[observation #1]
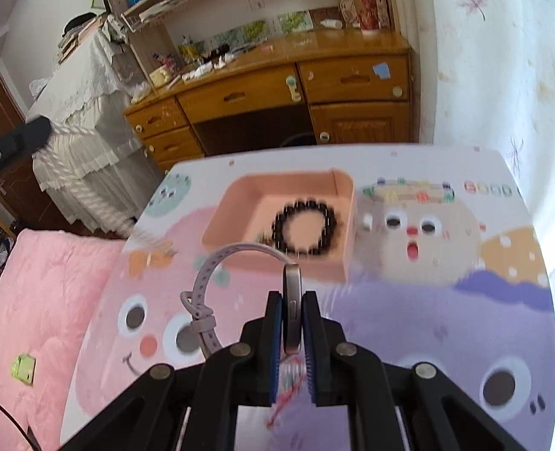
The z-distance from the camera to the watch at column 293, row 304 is 4.2 inches.
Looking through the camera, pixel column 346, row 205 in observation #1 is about 13.3 inches away.
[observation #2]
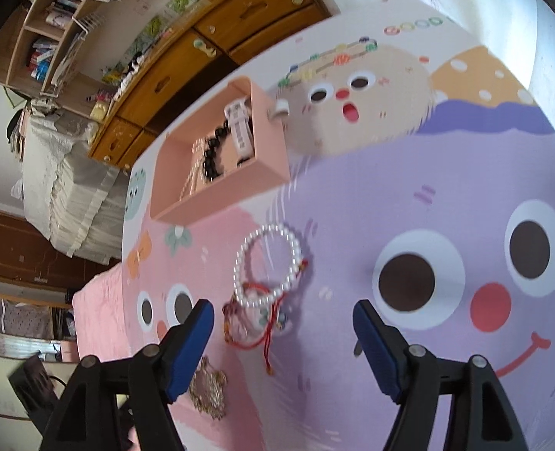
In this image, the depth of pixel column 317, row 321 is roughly 6.7 inches.
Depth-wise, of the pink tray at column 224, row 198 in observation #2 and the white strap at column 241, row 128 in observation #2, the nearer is the white strap.
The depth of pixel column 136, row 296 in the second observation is 13.8 inches.
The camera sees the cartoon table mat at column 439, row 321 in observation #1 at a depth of 8.3 inches.
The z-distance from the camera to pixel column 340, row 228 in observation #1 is 12.5 inches.
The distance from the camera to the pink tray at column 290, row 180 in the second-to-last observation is 14.0 inches.
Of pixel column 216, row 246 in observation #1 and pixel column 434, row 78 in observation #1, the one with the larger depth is pixel column 434, row 78 in observation #1.
